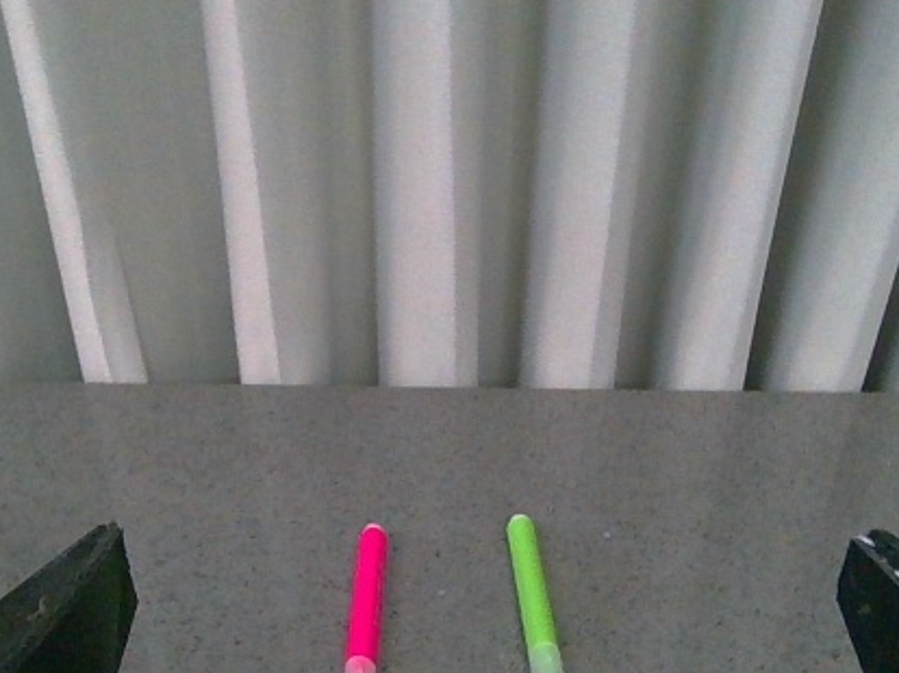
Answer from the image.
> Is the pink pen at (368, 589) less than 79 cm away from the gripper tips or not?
Yes
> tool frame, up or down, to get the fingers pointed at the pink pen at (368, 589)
Down
